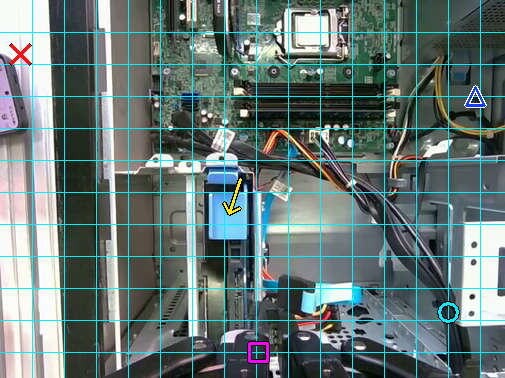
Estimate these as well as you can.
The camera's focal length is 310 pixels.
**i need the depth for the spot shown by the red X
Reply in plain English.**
It's 31.7 centimetres away.

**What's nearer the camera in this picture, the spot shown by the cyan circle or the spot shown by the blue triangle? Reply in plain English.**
The spot shown by the cyan circle sits closer.

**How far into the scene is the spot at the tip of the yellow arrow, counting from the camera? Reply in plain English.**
That's 17.4 centimetres.

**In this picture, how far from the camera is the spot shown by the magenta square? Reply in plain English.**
The spot shown by the magenta square sits about 10.1 centimetres away.

